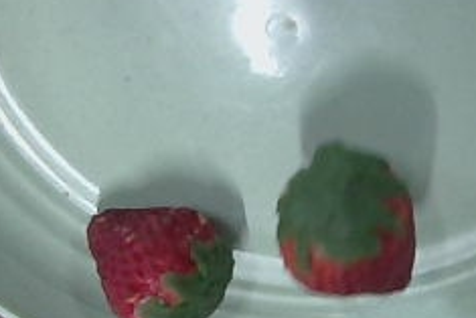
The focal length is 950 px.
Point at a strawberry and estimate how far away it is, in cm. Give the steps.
Location: (345, 207)
Edges: (346, 146), (346, 294)
Size in the image = 294 - 146 = 148 px
True size ≈ 3.3 cm
Depth = focal length * true size / size in the image = 950 * 3.3 / 148 = 21.2 cm
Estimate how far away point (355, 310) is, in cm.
23.8
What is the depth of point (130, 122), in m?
0.22
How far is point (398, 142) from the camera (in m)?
0.21
